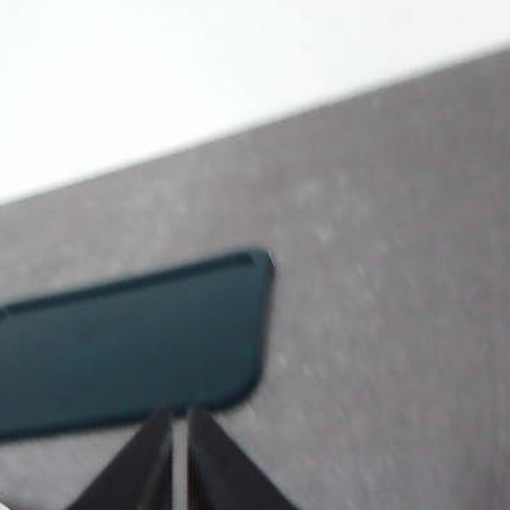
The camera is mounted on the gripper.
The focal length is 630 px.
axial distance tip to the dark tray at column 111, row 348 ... 11.7 inches
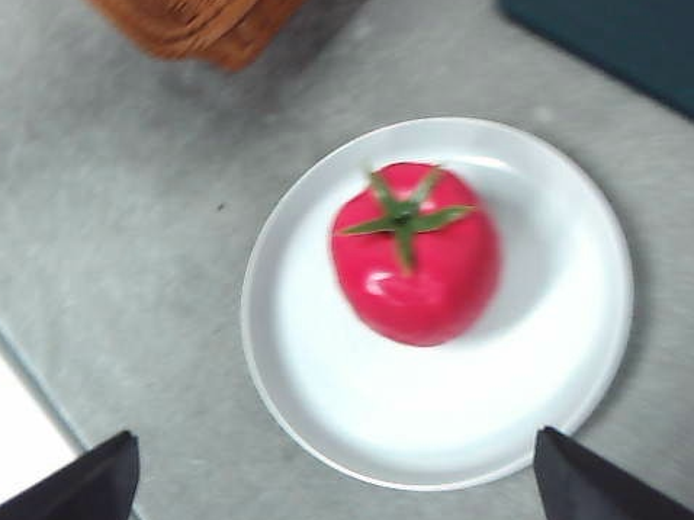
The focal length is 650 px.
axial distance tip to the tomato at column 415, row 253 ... 6.3 inches
